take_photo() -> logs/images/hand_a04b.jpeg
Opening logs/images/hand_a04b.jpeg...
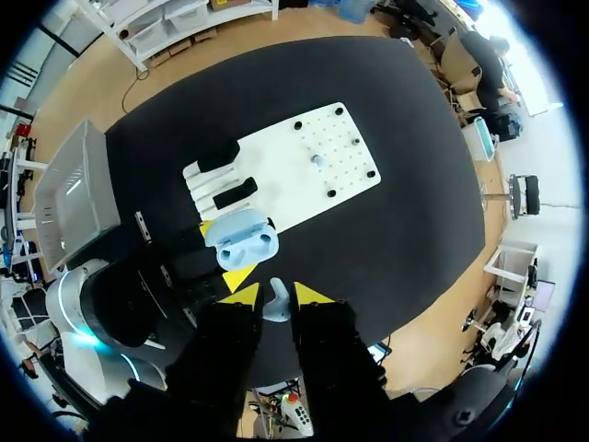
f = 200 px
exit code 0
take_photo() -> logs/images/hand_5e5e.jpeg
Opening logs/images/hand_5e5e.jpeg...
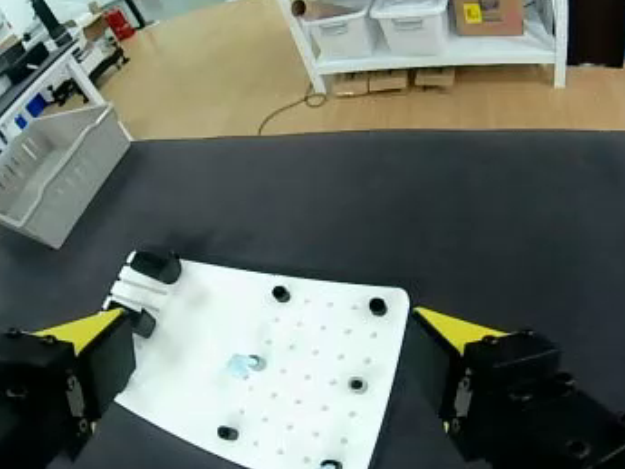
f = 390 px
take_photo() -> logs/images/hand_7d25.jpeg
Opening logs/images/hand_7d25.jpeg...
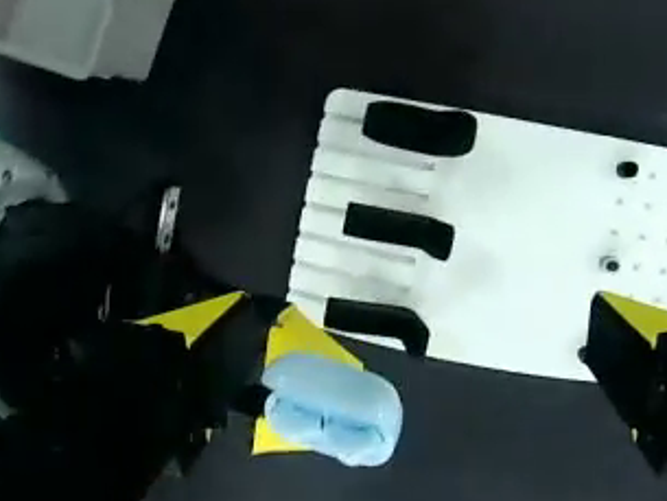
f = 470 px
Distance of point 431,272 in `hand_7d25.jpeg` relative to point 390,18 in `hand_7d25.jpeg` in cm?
17.3 cm.
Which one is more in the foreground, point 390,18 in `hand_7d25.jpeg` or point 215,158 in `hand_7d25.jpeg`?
Point 390,18 in `hand_7d25.jpeg`.
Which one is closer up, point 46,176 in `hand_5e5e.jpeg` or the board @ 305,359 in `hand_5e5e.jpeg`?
The board @ 305,359 in `hand_5e5e.jpeg`.
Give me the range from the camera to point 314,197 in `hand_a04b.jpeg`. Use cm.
29.8 cm.
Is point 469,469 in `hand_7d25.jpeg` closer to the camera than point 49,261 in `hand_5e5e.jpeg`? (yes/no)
Yes.
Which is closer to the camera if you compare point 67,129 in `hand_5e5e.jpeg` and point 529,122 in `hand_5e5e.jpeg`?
Point 67,129 in `hand_5e5e.jpeg`.
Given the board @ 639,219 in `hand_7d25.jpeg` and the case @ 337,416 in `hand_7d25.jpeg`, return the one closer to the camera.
The case.
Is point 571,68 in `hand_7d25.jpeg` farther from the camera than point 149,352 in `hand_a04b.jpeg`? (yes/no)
No.
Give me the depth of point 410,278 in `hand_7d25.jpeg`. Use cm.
29.0 cm.
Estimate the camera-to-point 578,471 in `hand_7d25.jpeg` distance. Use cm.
27.5 cm.
